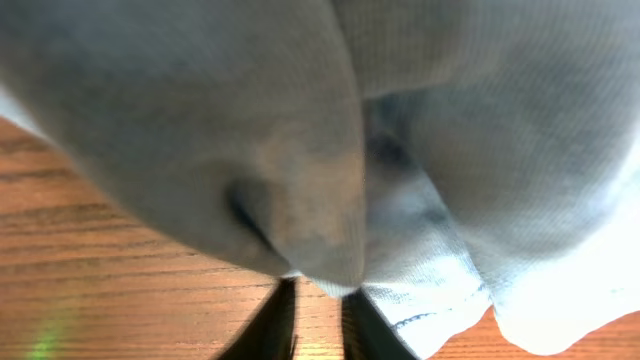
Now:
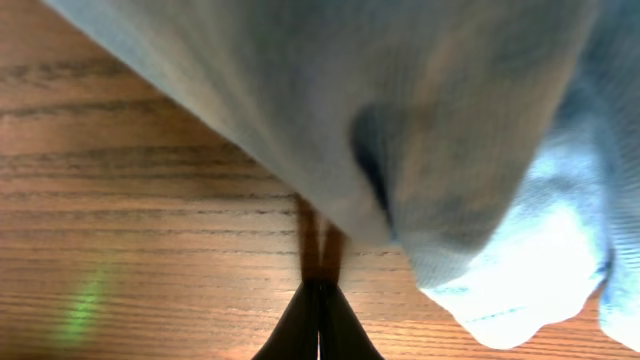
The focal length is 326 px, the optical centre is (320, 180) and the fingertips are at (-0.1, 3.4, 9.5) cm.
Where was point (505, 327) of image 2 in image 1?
[430, 329]
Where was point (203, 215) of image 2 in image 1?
[138, 260]
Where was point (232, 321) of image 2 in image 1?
[181, 355]
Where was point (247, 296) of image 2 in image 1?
[192, 330]
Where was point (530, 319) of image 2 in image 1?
[447, 323]
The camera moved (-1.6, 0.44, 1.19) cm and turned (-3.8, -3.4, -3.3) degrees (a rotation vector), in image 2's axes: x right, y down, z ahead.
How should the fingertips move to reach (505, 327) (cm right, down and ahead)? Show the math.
In image 1: (430, 329)
Lens distortion: small
Corrected for the turn = (430, 329) rotated by (3.8, 3.4, 3.3) degrees = (440, 313)
Parallax in x = 440 − 505 = -65 px
Pixels from centre = 440 − 320 = 120 px
Depth = (focal length × move right − pixels from centre × move ahead) / parallax = (326 × (-1.6) − 120 × 1.19) / (-65) = (-521.6 − 142.8) / (-65) = -664.4 / (-65) = 10.2 cm
Right of the camera ≈ 5.9 cm
Down from the camera ≈ 4.7 cm
From the fingertips = (right, down, depth) − fingertips = (5.9, 4.7, 10.2) − (-0.1, 3.4, 9.5) = (6.0, 1.3, 0.7) cm
Between the fingers? no
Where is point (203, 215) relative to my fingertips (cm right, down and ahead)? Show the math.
In image 1: (138, 260)
Lens distortion: small
Corrected for the turn = (138, 260) rotated by (3.8, 3.4, 3.3) degrees = (161, 226)
Parallax in x = 161 − 203 = -42 px
Pixels from centre = 161 − 320 = -159 px
Depth = (focal length × move right − pixels from centre × move ahead) / parallax = (326 × (-1.6) − (-159) × 1.19) / (-42) = (-521.6 − (-189.21)) / (-42) = -332.39 / (-42) = 7.9 cm
Right of the camera = (x − centre x) × depth / focal length = (203 − 320) × 7.9 / 326 = -2.8 cm
Down from the camera = (y − centre y) × depth / focal length = (215 − 180) × 7.9 / 326 = 0.8 cm
From the fingertips = (right, down, depth) − fingertips = (-2.8, 0.8, 7.9) − (-0.1, 3.4, 9.5) = (-2.7, -2.6, -1.6) cm
Between the fingers? no
